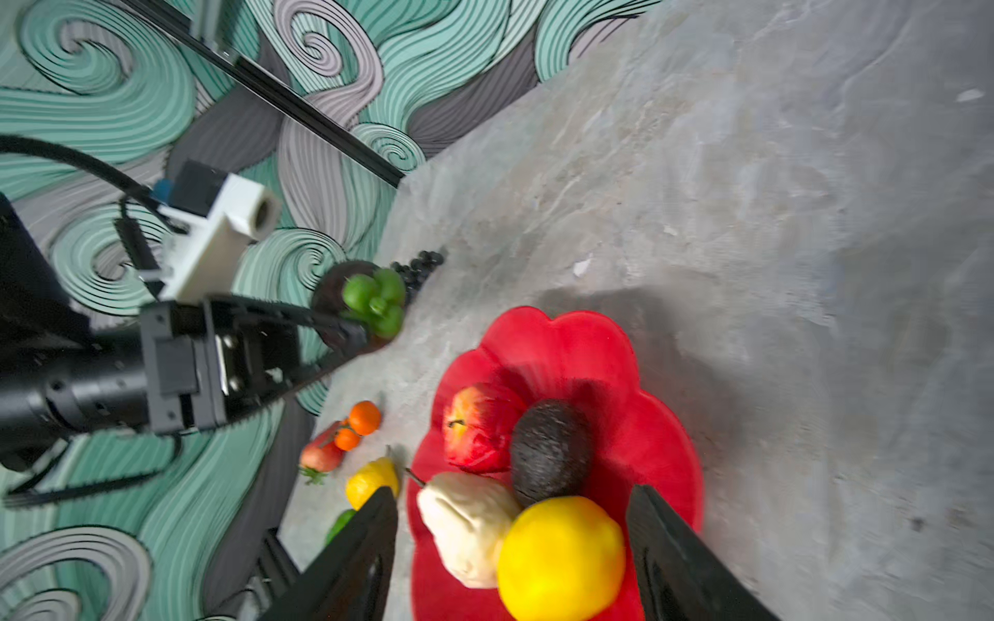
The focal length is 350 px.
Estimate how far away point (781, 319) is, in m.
0.215
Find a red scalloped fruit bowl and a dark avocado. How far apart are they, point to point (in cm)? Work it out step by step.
Red scalloped fruit bowl: at (567, 358), depth ≈ 28.4 cm
Dark avocado: at (550, 438), depth ≈ 23.3 cm
Offset across the image ≈ 4.7 cm
Depth offset = 28.4 − 23.3 = 5.1 cm
Distance = √(offset across the image² + depth offset²) = √(4.7² + 5.1²) = 6.9 cm
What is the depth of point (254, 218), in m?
0.226
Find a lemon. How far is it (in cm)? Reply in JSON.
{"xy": [560, 565], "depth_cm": 19.3}
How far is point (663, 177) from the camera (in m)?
0.312
